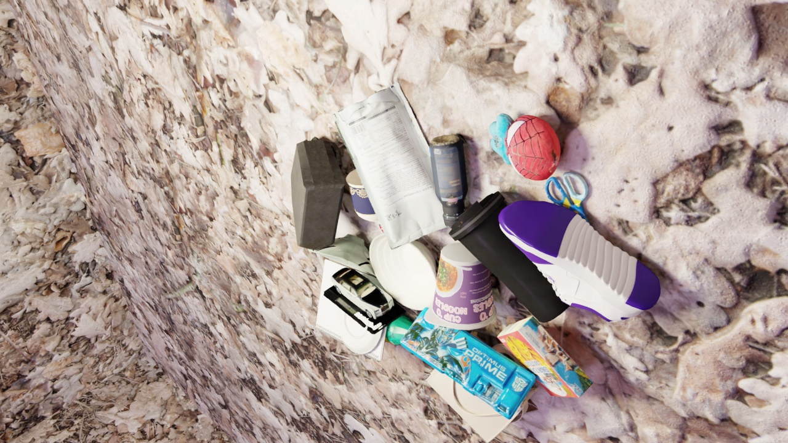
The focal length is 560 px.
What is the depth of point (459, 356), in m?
1.02
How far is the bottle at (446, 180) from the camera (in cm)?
95.0
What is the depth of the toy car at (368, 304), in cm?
120.9
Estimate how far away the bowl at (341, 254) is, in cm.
123.8
